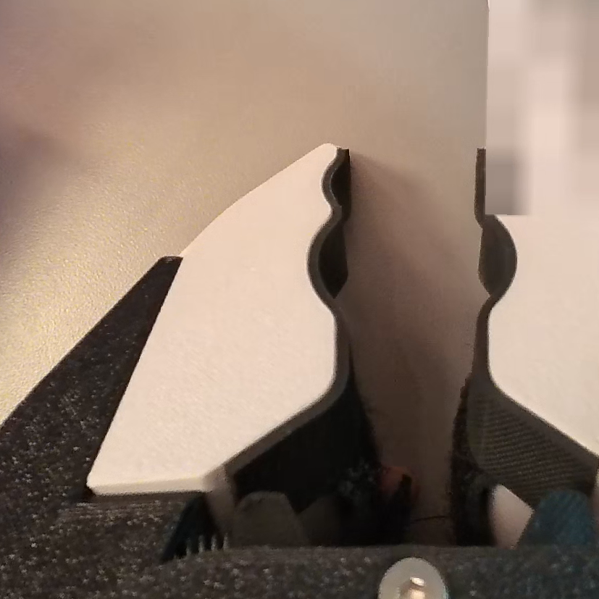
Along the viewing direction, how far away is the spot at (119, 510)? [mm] It's 71 millimeters away.
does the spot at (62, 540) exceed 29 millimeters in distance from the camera Yes
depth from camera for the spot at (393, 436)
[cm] 14 centimeters from the camera.
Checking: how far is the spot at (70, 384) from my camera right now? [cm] Depth: 8 centimeters.
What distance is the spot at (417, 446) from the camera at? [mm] Close to 136 millimeters.
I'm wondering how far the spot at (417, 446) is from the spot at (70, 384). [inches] Roughly 3 inches in a straight line.
